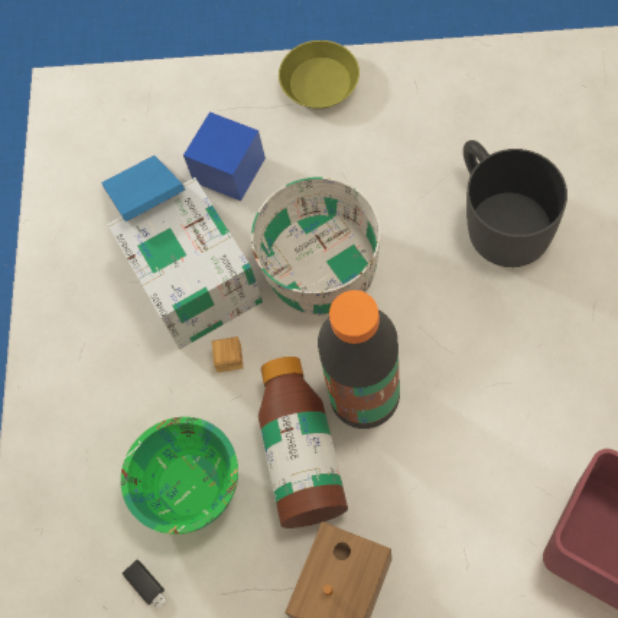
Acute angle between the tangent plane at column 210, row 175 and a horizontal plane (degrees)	90
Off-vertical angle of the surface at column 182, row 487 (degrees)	90
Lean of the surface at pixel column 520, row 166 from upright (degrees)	2
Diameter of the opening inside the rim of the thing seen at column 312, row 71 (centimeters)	7
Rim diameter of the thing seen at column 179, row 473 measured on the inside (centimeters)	7
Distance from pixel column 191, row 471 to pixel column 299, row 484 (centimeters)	9
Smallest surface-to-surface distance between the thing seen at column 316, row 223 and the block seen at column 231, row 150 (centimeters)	4
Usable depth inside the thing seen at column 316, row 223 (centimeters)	5
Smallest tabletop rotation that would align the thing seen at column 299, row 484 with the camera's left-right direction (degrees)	77
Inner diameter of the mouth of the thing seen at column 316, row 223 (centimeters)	9
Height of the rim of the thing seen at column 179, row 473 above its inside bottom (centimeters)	3
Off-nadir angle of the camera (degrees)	23
